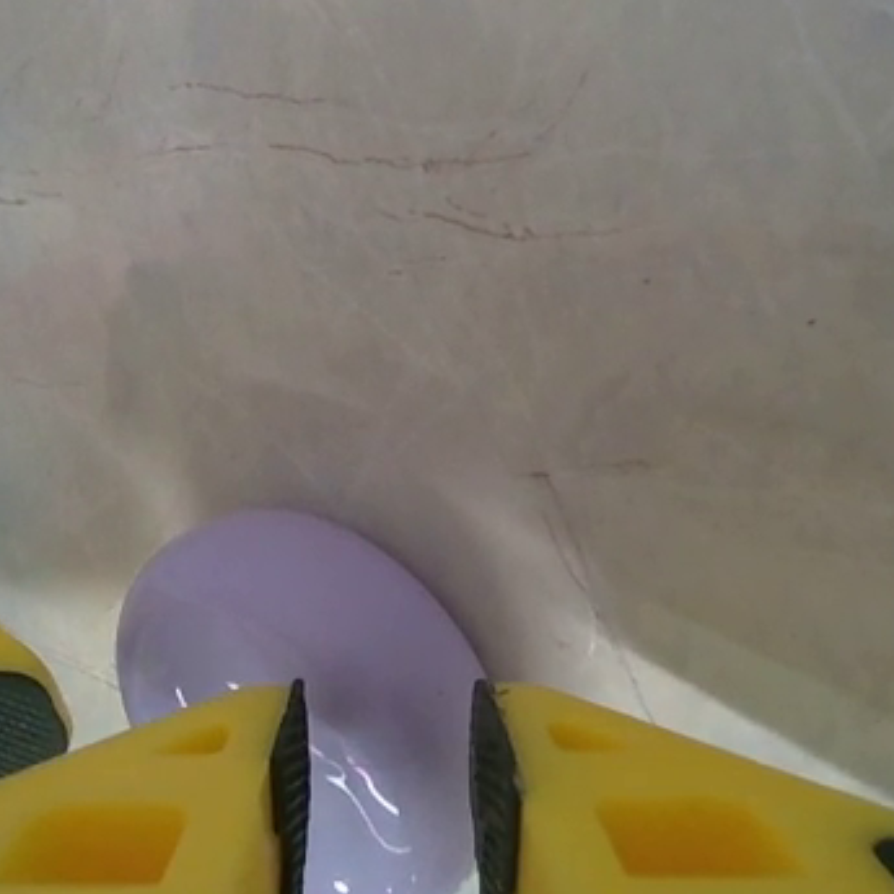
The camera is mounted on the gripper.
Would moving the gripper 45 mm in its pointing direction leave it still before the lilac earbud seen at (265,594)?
no
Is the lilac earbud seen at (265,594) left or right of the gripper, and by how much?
left: 1.3 cm
